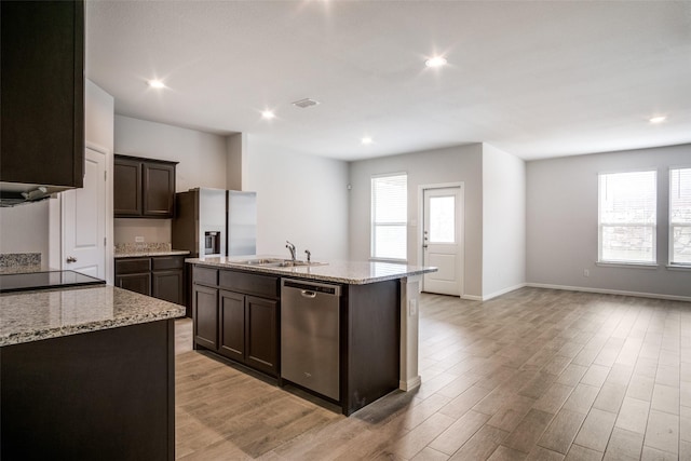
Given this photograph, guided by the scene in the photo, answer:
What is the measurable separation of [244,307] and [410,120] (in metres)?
3.36

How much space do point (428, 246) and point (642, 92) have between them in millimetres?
4014

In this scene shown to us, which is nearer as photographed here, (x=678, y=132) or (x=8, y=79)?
(x=8, y=79)

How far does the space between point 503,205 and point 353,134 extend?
326cm

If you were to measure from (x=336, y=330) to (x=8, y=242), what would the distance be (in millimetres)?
3011

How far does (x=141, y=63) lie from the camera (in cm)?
343

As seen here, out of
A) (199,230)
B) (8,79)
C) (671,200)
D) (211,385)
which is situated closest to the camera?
(8,79)

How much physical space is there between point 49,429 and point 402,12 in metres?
2.83

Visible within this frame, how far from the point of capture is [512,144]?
6602mm

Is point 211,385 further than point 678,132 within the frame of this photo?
No

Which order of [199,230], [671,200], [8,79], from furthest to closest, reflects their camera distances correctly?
[671,200] > [199,230] > [8,79]

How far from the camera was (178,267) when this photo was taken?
5133 millimetres

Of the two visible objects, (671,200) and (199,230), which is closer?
(199,230)

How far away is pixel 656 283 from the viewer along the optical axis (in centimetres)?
669

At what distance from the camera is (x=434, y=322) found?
16.6ft

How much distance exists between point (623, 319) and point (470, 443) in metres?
4.29

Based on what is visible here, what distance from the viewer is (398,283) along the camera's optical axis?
2.93 m

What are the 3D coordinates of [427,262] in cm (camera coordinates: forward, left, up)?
(734, -155, -62)

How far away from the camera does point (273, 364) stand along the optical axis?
3.04 meters

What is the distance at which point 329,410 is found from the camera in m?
2.60

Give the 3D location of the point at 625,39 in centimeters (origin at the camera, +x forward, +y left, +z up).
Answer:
(292, -212, 145)

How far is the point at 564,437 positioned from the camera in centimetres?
228

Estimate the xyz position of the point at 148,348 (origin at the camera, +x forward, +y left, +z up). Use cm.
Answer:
(144, 73, -44)
